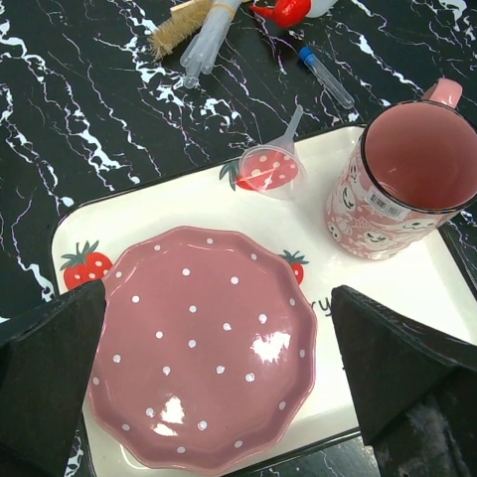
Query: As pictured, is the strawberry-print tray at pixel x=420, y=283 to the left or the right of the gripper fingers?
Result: right
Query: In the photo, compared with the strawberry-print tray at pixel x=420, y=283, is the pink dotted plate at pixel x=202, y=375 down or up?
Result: down
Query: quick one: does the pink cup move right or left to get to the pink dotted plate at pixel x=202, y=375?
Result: left
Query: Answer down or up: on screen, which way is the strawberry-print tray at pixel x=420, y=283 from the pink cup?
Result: down
